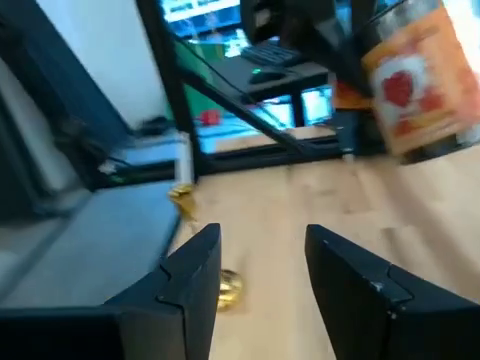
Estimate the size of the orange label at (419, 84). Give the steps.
Real span ~ 6.6 cm
Edge pixels: (396, 33), (444, 137)
Span in the image = sqrt((444 - 396)**2 + (137 - 33)**2) = 115 px
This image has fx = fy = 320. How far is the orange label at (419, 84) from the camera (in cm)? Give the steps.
Distance from the camera = focal length * real span / span in the image = 320 * 6.6 / 115 = 18.4 cm
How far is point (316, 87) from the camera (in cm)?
103.0
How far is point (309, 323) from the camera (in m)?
0.361
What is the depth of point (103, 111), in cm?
300.9
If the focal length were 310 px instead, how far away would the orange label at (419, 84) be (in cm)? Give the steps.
Distance from the camera = focal length * real span / span in the image = 310 * 6.6 / 115 = 17.8 cm
